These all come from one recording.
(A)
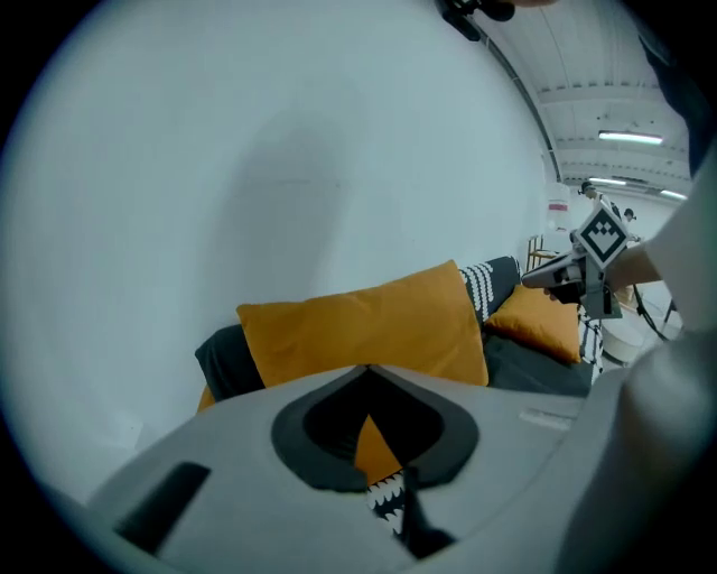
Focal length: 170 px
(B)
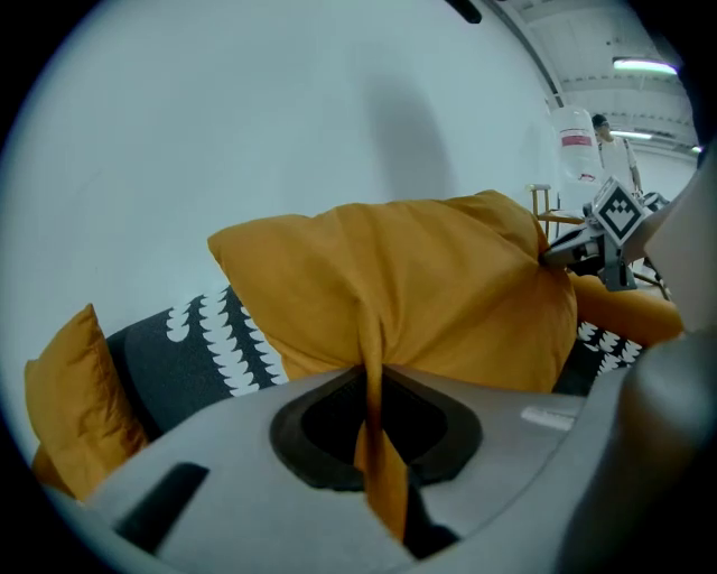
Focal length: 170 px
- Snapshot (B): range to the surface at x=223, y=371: 175 mm
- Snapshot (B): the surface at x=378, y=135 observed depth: 253 mm
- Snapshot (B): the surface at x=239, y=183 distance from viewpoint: 194 mm
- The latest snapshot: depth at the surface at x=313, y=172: 233 mm
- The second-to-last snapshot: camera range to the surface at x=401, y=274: 503 mm
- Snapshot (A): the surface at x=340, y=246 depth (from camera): 395 mm
